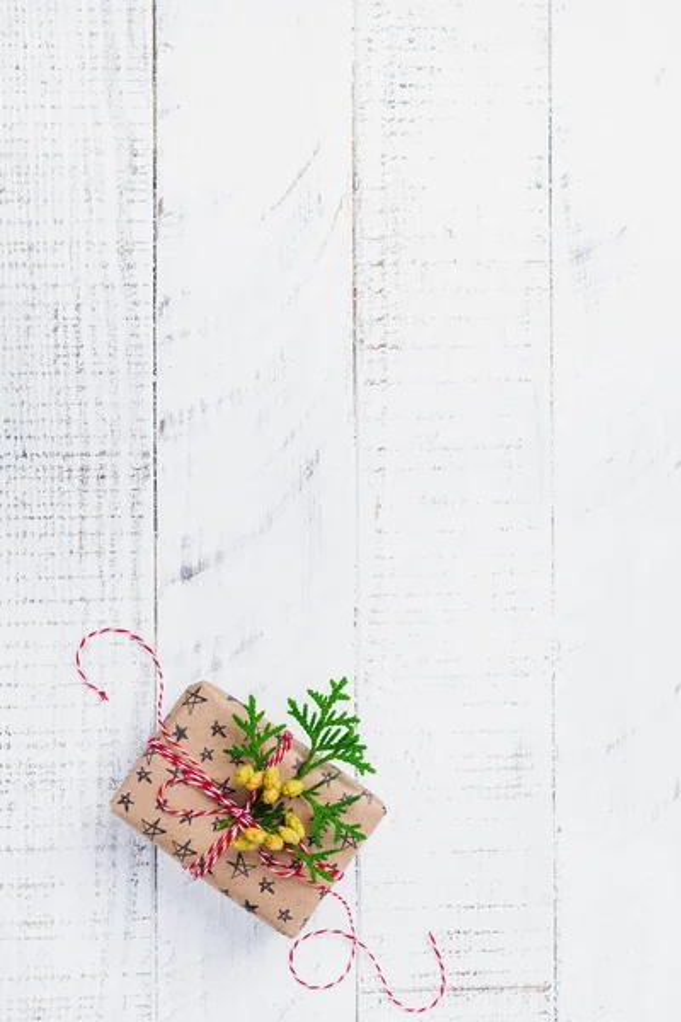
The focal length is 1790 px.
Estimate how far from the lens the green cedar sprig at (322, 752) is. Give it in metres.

0.919

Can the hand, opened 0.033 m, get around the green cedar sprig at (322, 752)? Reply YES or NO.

NO

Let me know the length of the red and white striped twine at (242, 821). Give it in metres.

0.246

